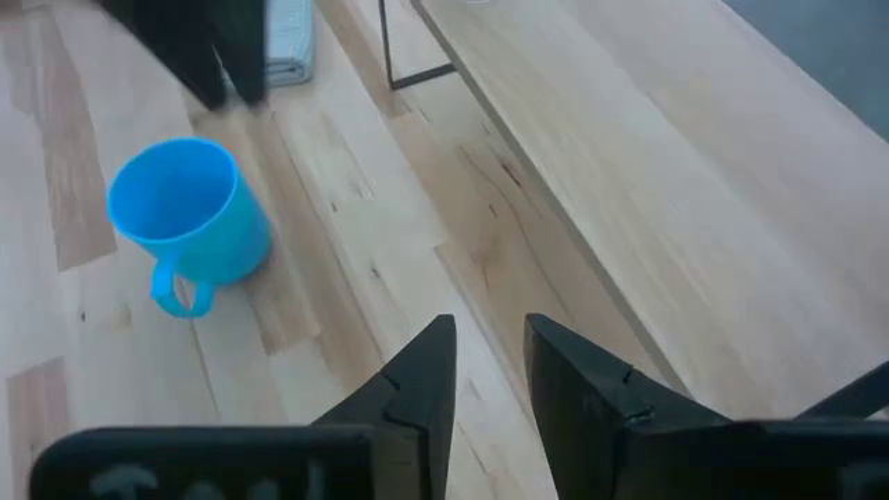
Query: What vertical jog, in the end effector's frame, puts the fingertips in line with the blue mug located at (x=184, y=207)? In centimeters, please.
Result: Down by 3.7 cm.
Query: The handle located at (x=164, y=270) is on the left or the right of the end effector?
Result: Left.
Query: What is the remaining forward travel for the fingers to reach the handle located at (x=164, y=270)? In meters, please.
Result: Approx. 0.171 m.
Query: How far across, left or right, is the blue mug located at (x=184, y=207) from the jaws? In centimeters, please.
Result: Left by 22.2 cm.
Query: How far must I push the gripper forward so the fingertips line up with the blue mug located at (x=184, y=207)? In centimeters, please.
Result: Approx. 25.5 cm.
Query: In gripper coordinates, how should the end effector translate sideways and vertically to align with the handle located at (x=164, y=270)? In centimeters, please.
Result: Left by 19.2 cm, then down by 5.7 cm.
